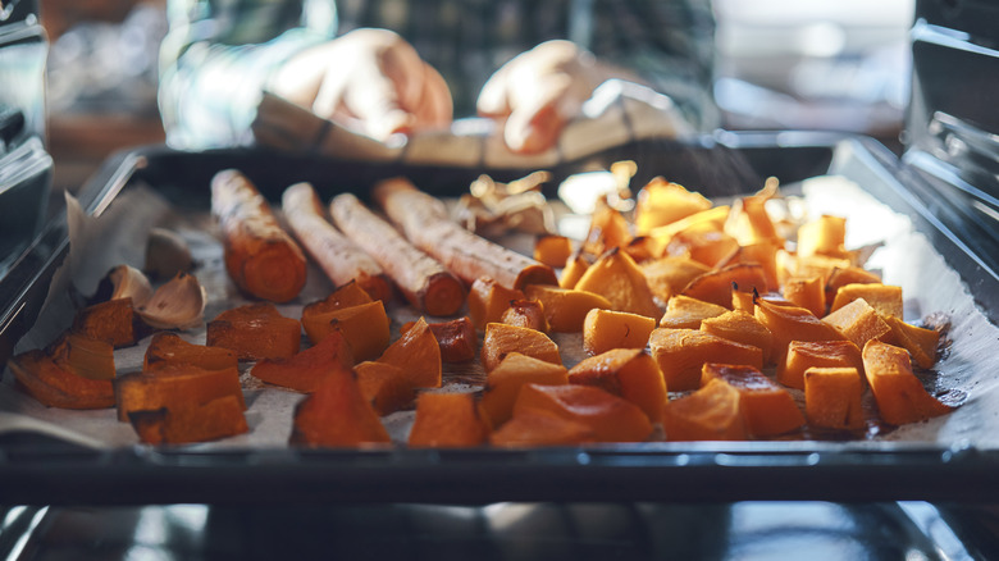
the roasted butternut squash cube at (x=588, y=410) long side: 0.049 metres
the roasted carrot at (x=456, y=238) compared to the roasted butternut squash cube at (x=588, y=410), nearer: The roasted butternut squash cube
